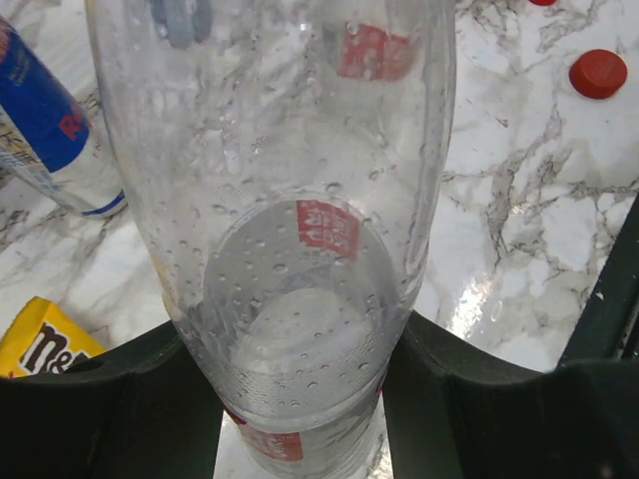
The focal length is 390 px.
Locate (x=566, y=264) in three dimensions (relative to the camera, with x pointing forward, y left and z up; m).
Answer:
(0.266, -0.168, -0.014)

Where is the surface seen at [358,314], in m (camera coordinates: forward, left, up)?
(0.063, -0.006, -0.011)

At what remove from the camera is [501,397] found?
44mm

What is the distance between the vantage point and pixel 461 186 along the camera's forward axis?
0.283 meters

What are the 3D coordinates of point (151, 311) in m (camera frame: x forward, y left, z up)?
(0.251, 0.110, -0.044)

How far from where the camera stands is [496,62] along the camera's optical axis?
31.9 centimetres

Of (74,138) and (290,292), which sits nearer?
(290,292)

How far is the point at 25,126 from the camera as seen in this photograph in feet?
0.582

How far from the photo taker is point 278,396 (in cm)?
6.4

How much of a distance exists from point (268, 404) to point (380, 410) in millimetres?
191

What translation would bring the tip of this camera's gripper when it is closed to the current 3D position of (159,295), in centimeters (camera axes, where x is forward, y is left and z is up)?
(10.5, 10.0, -1.5)

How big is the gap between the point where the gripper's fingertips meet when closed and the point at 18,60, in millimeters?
157

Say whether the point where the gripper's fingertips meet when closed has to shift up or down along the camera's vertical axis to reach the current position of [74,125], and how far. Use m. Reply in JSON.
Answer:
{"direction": "up", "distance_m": 0.081}

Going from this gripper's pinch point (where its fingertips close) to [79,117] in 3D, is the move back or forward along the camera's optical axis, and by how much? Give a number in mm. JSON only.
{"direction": "forward", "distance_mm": 57}

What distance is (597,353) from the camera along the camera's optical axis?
25.3 cm

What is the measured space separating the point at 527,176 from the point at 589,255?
0.070 metres

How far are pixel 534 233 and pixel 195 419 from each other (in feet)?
0.843

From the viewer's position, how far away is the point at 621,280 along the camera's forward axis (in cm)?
26.8

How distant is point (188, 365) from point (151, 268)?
0.184 metres

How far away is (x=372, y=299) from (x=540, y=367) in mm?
232

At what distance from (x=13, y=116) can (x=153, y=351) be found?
154mm

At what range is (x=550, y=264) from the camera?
266mm

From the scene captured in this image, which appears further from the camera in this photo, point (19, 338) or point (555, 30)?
point (555, 30)

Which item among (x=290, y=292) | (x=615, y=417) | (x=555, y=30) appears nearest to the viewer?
(x=615, y=417)

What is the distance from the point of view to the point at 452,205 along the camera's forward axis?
0.912ft

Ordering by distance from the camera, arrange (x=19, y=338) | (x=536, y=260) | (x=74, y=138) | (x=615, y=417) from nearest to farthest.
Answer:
(x=615, y=417) → (x=74, y=138) → (x=19, y=338) → (x=536, y=260)

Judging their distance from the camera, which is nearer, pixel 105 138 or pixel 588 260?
pixel 105 138
